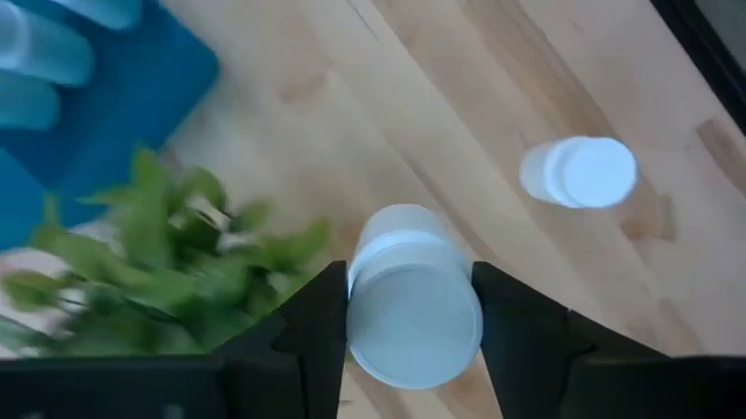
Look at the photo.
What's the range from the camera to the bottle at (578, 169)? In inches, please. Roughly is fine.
8 in

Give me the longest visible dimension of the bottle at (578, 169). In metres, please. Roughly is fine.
0.07 m

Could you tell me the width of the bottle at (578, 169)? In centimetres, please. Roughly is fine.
4 cm

